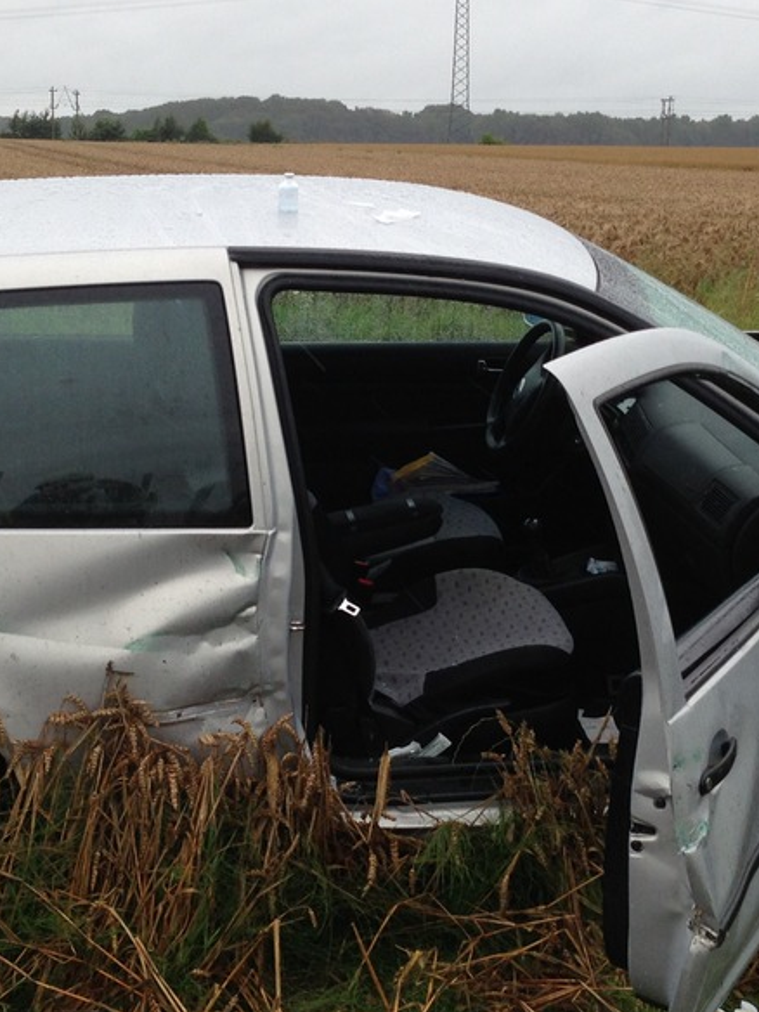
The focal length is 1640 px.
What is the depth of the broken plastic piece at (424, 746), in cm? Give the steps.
Edge pixels: (391, 758), (451, 741)
Real span ≈ 14.4 cm
Span in pixels = √((451 - 391)² + (758 - 741)²) = 62 px
Depth = focal length × real span / span in pixels = 1640 × 14.4 / 62 = 380.9 cm
